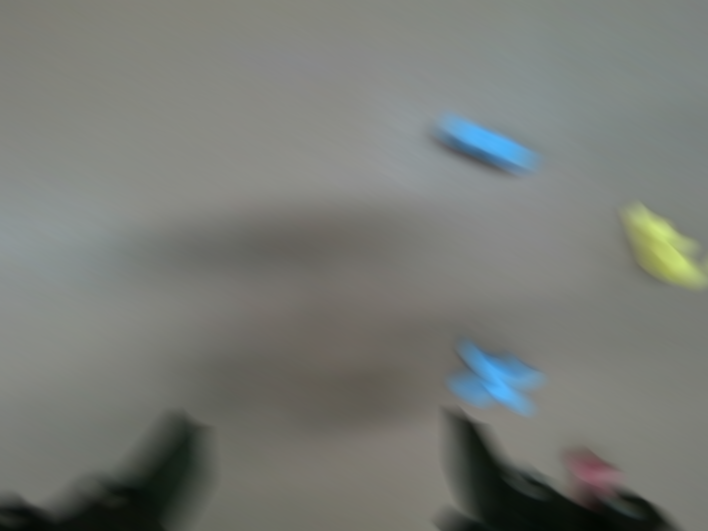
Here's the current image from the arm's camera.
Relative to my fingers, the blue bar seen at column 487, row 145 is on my right.
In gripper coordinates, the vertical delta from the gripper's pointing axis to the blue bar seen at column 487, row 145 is 10.9 centimetres up.
